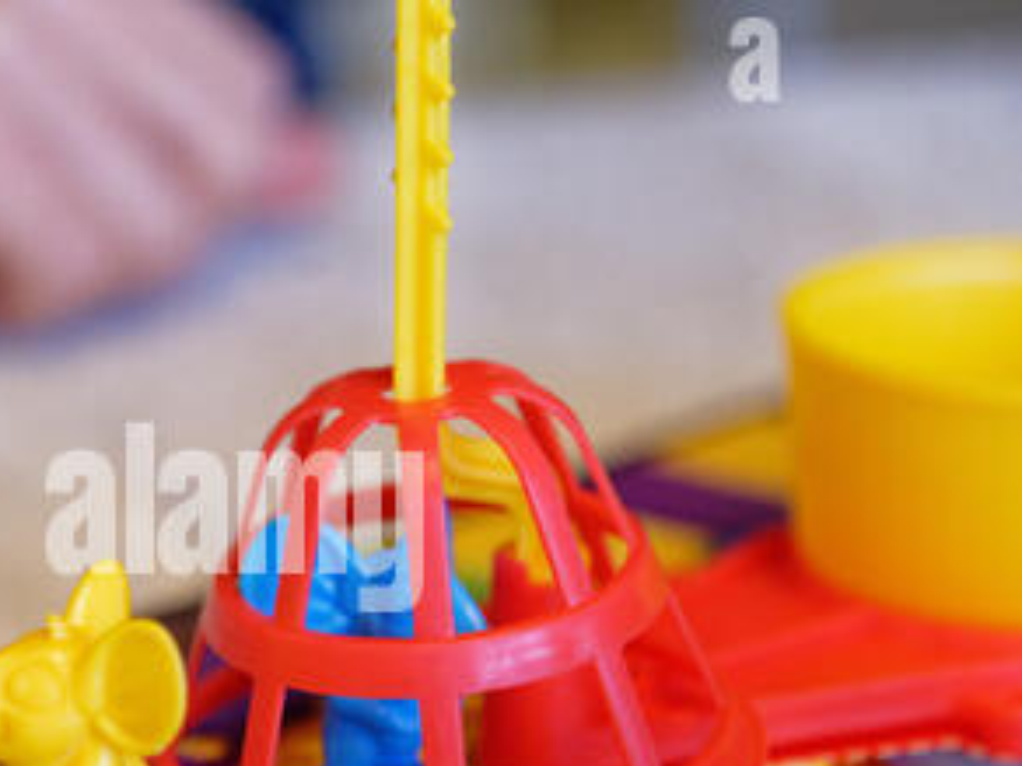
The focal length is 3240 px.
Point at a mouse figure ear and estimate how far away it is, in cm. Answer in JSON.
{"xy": [134, 687], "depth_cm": 35.7}
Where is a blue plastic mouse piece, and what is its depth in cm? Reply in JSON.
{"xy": [358, 725], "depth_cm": 38.8}
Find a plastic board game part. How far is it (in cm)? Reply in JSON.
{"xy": [463, 669], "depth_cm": 36.6}
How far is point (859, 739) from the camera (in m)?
0.418
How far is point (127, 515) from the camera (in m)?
0.509
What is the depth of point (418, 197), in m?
0.373
